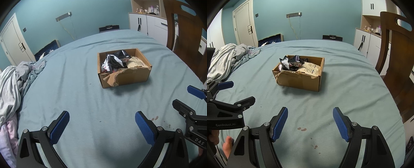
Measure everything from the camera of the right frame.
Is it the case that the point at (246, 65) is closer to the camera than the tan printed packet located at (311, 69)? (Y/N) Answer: N
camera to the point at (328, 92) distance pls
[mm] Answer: It's roughly 283 mm from the lens.
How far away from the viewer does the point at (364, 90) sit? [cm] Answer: The camera is 27.9 cm from the point at (364, 90).
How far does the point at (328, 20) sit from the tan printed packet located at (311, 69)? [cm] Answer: About 161.2 cm, straight-line.
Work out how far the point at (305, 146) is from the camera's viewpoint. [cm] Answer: 16.8 cm from the camera.
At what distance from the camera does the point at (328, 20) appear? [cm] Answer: 114.9 cm or so.
